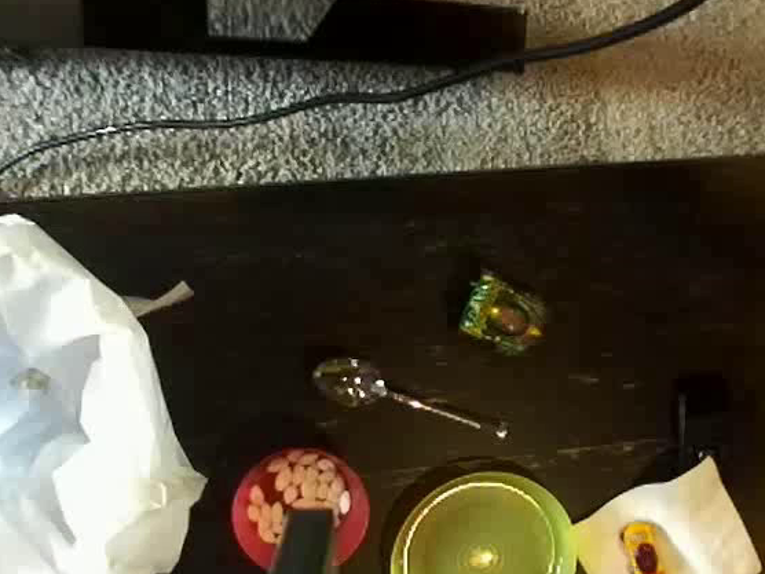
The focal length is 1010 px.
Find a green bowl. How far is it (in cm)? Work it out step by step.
Location: (485, 558)
Edges: (391, 562), (574, 562)
Apparent size = 574 - 391 = 183 px
Real size: about 18.2 cm
Distance = focal length * real size / apparent size = 1010 * 18.2 / 183 = 100.4 cm
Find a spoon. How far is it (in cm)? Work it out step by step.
Location: (350, 379)
Edges: (313, 371), (507, 427)
Apparent size = sqrt((507 - 313)^2 + (427 - 371)^2) = 202 px
Real size: about 19.2 cm
Distance = focal length * real size / apparent size = 1010 * 19.2 / 202 = 96.0 cm
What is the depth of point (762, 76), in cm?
132.5
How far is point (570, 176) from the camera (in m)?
0.92
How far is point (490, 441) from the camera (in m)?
0.96
